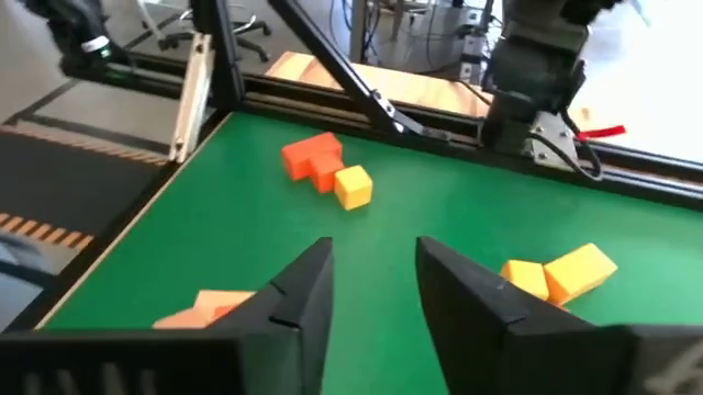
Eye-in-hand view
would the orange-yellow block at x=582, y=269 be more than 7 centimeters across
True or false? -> False.
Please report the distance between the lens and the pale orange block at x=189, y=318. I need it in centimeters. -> Around 23.1 centimeters.
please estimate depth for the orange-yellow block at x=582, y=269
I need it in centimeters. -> I'd estimate 29.9 centimeters.
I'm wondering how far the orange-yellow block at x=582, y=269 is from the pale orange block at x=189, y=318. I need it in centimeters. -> Straight line: 30.8 centimeters.
